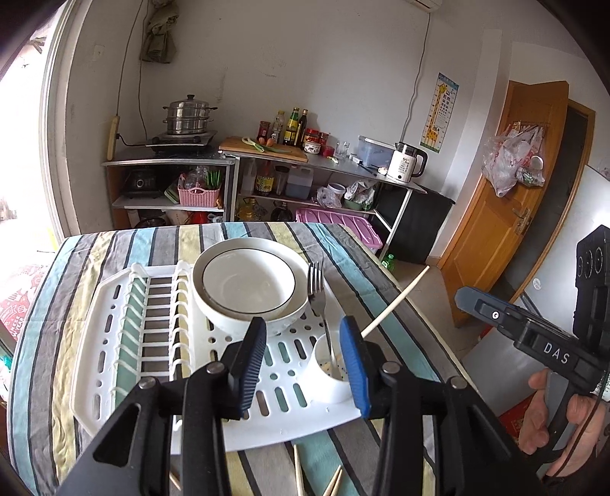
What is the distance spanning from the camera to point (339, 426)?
0.224m

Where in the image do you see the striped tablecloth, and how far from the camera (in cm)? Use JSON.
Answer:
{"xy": [381, 282], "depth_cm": 46.5}

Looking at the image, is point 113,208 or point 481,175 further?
point 481,175

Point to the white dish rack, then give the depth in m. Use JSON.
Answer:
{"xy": [114, 343], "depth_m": 0.222}

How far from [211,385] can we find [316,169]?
161.4 cm

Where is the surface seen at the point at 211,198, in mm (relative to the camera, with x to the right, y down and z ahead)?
(-454, -320, 1093)

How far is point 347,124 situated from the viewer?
53.87 inches

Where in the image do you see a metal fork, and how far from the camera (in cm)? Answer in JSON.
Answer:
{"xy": [317, 289], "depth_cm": 25.9}

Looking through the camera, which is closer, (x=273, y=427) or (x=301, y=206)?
(x=273, y=427)

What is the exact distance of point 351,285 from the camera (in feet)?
1.441

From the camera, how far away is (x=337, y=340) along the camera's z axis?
255mm

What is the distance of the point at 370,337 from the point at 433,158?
1.893m

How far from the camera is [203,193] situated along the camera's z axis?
1.063 metres

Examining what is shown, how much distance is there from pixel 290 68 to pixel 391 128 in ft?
2.707

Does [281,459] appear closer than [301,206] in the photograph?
Yes

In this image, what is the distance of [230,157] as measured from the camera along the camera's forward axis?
0.999m

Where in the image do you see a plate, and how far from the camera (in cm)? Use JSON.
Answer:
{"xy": [248, 282], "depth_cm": 31.8}

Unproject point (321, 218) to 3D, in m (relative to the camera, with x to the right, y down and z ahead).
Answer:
(0.135, -0.287, 1.523)

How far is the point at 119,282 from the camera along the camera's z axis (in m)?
0.303

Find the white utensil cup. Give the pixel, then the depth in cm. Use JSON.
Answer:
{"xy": [326, 379], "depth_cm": 21.1}

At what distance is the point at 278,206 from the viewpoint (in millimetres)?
1595

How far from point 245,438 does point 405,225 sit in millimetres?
1854
